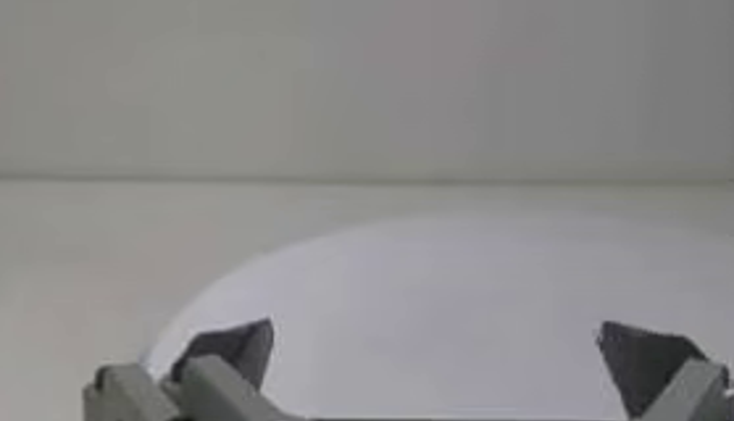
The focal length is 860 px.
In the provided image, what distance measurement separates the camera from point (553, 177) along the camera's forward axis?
25.61 inches

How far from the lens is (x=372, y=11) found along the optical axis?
1.980 ft

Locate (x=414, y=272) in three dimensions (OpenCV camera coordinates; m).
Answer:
(0.024, 0.030, 0.430)

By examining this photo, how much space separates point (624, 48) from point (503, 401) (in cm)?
34.8

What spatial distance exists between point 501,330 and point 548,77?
270 millimetres

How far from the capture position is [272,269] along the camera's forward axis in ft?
1.290

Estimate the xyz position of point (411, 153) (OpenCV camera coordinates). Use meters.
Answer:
(0.034, -0.043, 0.642)

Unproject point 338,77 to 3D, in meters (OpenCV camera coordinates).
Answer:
(-0.020, -0.097, 0.621)

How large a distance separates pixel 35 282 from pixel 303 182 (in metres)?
0.226

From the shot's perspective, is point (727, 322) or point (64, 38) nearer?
point (727, 322)

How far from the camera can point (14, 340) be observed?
0.408 meters

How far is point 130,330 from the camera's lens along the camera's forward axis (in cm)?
41.9

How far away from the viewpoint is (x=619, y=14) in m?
0.606

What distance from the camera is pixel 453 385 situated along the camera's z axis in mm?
368

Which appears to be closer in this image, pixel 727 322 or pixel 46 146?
pixel 727 322

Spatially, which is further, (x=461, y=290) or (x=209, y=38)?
(x=209, y=38)

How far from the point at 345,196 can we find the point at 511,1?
0.598ft

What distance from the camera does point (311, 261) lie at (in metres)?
0.408

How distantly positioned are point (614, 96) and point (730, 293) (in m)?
0.252

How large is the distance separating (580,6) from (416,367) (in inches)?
13.19

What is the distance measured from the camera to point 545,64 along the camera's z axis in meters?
0.618
